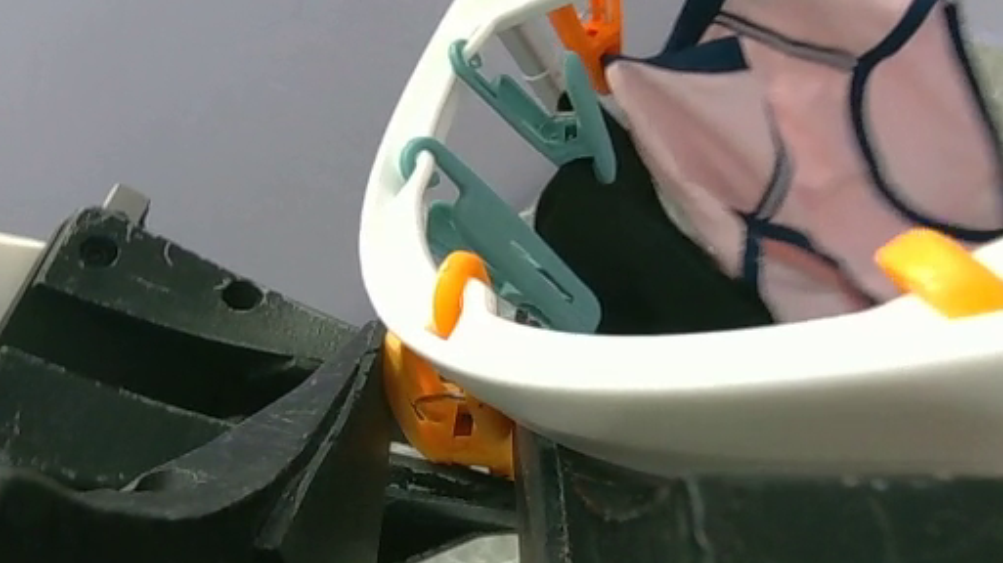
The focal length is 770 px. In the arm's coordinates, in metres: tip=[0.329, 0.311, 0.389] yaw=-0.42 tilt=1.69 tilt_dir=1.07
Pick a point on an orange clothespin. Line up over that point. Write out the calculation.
Orange clothespin: pixel (448, 423)
Where the gripper would land: (450, 337)
Gap right in the picture ≈ -0.005 m
Gap up in the picture ≈ -0.014 m
Picture right, in the arm's axes = (cos(yaw), sin(yaw)) = (cos(-0.42), sin(-0.42)) = (0.913, -0.408)
Picture up, in the arm's axes = (-sin(yaw), cos(yaw)) = (0.408, 0.913)
Move = gap right * picture right + gap up * picture up = -0.005 * (0.913, -0.408) + (-0.014) * (0.408, 0.913) = (-0.010, -0.011) m
Goal = tip + move = (0.329, 0.311) + (-0.010, -0.011) = (0.319, 0.300) m
Length of the move = sqrt((-0.010)^2 + (-0.011)^2) = 0.015 m
Lined up to begin with (within 0.02 m)? 0.015 < 0.02, so yes
